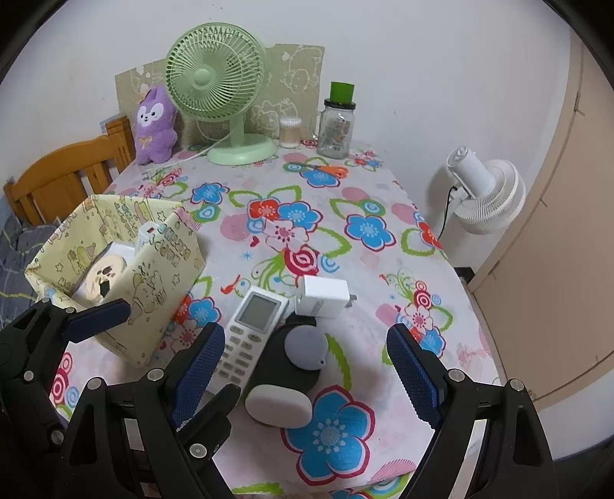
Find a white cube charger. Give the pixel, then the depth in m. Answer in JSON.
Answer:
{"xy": [324, 298], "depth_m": 0.217}

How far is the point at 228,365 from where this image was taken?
186mm

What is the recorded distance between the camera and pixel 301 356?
0.193 metres

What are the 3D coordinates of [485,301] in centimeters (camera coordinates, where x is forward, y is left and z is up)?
(105.7, -103.8, -22.5)

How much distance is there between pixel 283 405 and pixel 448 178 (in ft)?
2.923

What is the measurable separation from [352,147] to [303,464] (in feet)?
2.185

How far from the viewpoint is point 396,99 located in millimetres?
517

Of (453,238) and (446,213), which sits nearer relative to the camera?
(446,213)

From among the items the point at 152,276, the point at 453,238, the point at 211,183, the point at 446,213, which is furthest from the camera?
the point at 453,238

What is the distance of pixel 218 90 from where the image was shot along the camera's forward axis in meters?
0.314

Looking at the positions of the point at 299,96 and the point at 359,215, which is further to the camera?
the point at 299,96

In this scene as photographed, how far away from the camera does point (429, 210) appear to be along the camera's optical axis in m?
0.835

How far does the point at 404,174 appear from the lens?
0.713 meters

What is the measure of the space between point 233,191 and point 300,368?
32.5 cm

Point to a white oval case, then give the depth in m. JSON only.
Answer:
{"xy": [278, 407], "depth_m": 0.154}

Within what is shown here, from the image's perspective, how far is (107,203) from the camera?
0.226 metres

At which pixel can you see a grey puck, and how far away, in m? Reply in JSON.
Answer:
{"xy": [305, 347], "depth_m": 0.197}

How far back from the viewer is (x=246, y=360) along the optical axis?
0.628 feet

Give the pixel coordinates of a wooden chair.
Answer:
(61, 177)

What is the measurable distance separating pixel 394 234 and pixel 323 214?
11.6 centimetres

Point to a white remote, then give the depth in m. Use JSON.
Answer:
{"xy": [251, 336], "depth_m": 0.207}

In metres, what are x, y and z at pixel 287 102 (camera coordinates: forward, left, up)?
(0.521, 0.047, 0.425)

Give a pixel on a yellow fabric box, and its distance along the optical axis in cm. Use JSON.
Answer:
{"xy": [161, 284], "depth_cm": 19.5}
